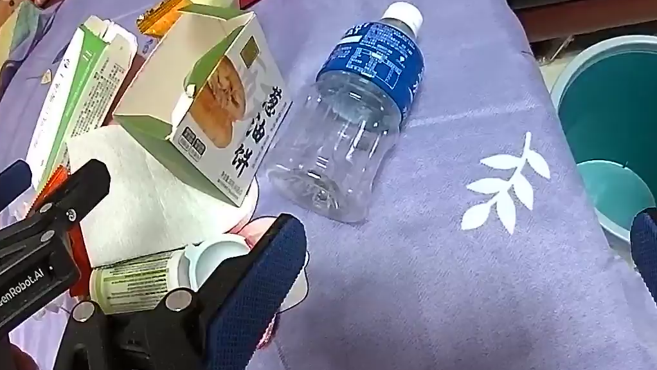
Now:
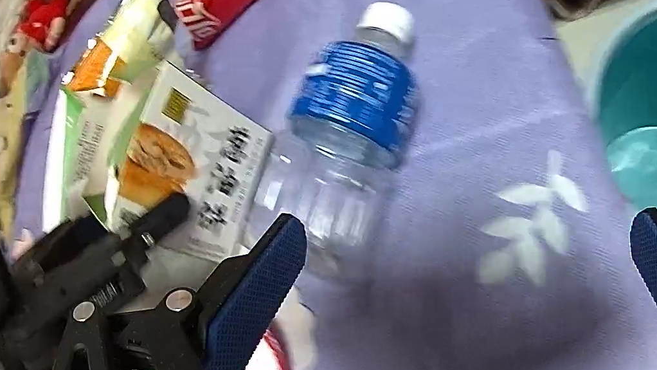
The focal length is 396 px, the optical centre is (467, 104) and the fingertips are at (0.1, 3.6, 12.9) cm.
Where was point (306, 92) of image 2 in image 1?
[342, 54]
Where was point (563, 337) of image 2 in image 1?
[531, 279]
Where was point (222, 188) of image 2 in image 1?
[255, 135]
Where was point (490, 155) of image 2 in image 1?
[476, 131]
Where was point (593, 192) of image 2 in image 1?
[556, 165]
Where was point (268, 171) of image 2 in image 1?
[292, 124]
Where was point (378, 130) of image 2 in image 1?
[396, 91]
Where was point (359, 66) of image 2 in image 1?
[386, 40]
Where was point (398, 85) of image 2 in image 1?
[413, 62]
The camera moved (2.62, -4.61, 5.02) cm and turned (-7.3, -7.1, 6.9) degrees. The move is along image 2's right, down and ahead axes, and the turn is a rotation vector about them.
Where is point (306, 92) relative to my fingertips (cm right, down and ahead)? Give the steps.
Same point in image 1: (342, 54)
Lens distortion: small
Corrected for the turn = (342, 54) rotated by (7.3, 7.1, -6.9) degrees = (384, 17)
Shift in x = 384 - 306 = 78 px
Pixels from centre = 384 - 467 = -83 px
Depth = (focal length × move right - pixels from centre × move ahead) / shift = (396 × 2.62 - (-83) × 5.02) / 78 = (1037.52 - (-416.66)) / 78 = 1454.18 / 78 = 18.6 cm
Right of the camera ≈ -8.1 cm
Down from the camera ≈ -0.6 cm
Offset = (right, down, depth) - fingertips = (-8.1, -0.6, 18.6) - (0.1, 3.6, 12.9) = (-8.2, -4.2, 5.7) cm
Is that point where the fingertips would close? no
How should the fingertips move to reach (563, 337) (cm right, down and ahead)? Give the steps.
Same point in image 1: (531, 279)
Lens distortion: too large to triangulate
Depth by eye ≈ 16.3 cm
Right of the camera ≈ 4.6 cm
Down from the camera ≈ 11.2 cm
Offset = (right, down, depth) - fingertips = (4.6, 11.2, 16.3) - (0.1, 3.6, 12.9) = (4.5, 7.6, 3.4) cm
Is that point where the fingertips would close? no
